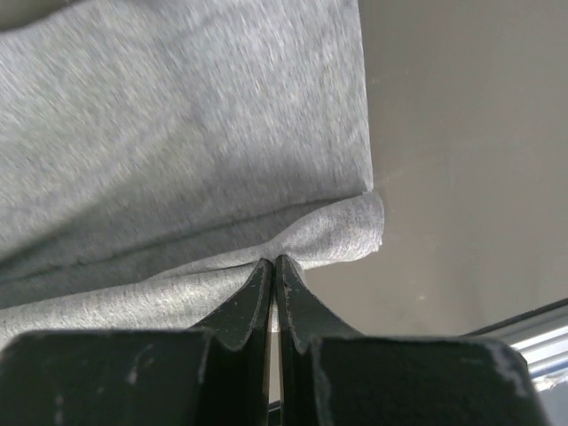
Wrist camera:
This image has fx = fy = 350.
> Camera-to-spot at pixel column 416, row 126 range?
19.8 centimetres
> Report the depth value at the spot at pixel column 389, row 320.
28.1 centimetres
> Estimate the distance from the camera to the spot at pixel column 240, row 297.
9.7 centimetres
> Length of the straight line joining the spot at pixel column 439, row 320 and the spot at pixel column 29, row 145?
31.1 centimetres
> What's the distance from my viewpoint to the spot at pixel column 439, row 320?
29.1 centimetres
> Is the camera more than 30 centimetres away from the spot at pixel column 7, row 214? Answer yes or no.
no
> Can you tell how far the spot at pixel column 29, row 145 is from the camera?
17.3 centimetres
